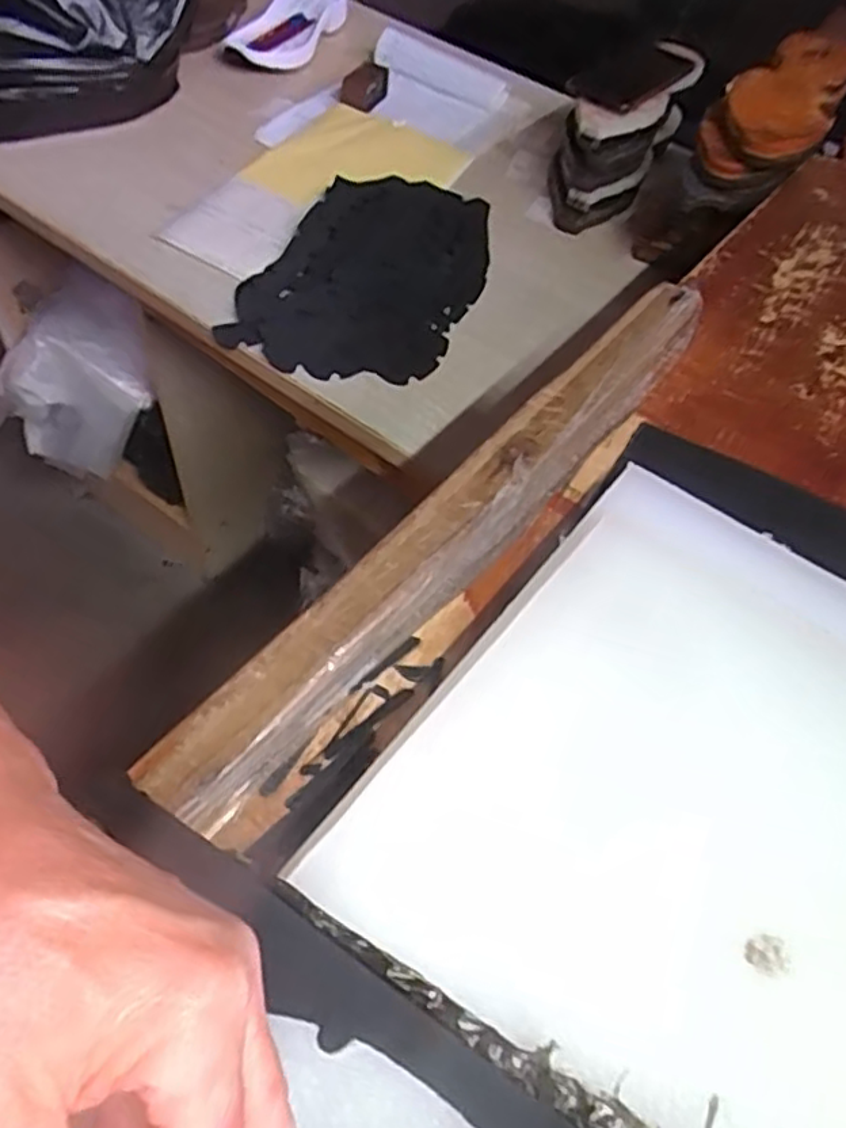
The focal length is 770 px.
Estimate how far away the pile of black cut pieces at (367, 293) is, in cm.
80.3
